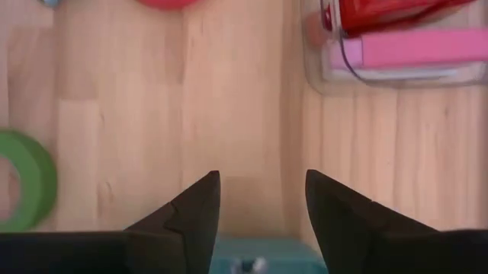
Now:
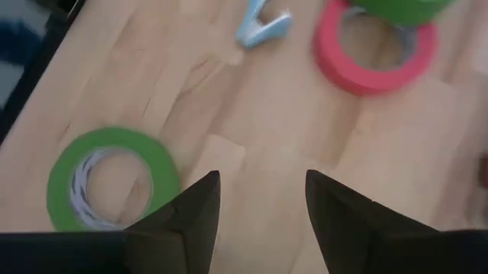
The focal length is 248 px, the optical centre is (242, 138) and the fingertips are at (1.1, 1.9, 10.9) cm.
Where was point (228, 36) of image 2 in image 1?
[28, 2]
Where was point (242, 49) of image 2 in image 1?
[50, 8]
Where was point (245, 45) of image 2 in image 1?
[49, 2]
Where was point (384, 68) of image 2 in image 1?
out of view
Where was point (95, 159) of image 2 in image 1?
out of view
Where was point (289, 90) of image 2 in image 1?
[113, 30]
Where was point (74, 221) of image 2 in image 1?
out of view
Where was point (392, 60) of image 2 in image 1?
out of view
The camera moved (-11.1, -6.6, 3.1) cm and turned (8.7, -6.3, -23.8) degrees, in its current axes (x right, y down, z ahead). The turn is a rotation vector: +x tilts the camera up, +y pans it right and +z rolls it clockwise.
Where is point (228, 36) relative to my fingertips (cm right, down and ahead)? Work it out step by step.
Match in image 1: (28, 2)
Lens distortion: small
Without the rotation = (28, 2) rotated by (-8.7, 6.3, 23.8) degrees = (139, -3)
Disparity in x = 139 − 228 = -89 px
Pixels from centre = 139 − 242 = -103 px
Depth = (focal length × move right − pixels from centre × move ahead) ÷ disparity = (248 × (-11.1) − (-103) × 3.1) ÷ (-89) = (-2752.8 − (-319.3)) ÷ (-89) = -2433.5 ÷ (-89) = 27.3 cm
Right of the camera = (x − centre x) × depth ÷ focal length = (228 − 242) × 27.3 ÷ 248 = -1.5 cm
Down from the camera = (y − centre y) × depth ÷ focal length = (36 − 138) × 27.3 ÷ 248 = -11.2 cm
Offset = (right, down, depth) − fingertips = (-1.5, -11.2, 27.3) − (1.1, 1.9, 10.9) = (-2.6, -13.1, 16.4) cm
Would the fingertips close on that exact spot? no
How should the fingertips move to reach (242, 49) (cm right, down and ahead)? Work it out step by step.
Match in image 1: (50, 8)
Lens distortion: small
Without the rotation = (50, 8) rotated by (-8.7, 6.3, 23.8) degrees = (153, 7)
Disparity in x = 153 − 242 = -89 px
Pixels from centre = 153 − 242 = -89 px
Depth = (focal length × move right − pixels from centre × move ahead) ÷ disparity = (248 × (-11.1) − (-89) × 3.1) ÷ (-89) = (-2752.8 − (-275.9)) ÷ (-89) = -2476.9 ÷ (-89) = 27.8 cm
Right of the camera ≈ -0.1 cm
Down from the camera ≈ -10.1 cm
Offset = (right, down, depth) − fingertips = (-0.1, -10.1, 27.8) − (1.1, 1.9, 10.9) = (-1.2, -12.0, 16.9) cm
Would the fingertips close on that exact spot? no
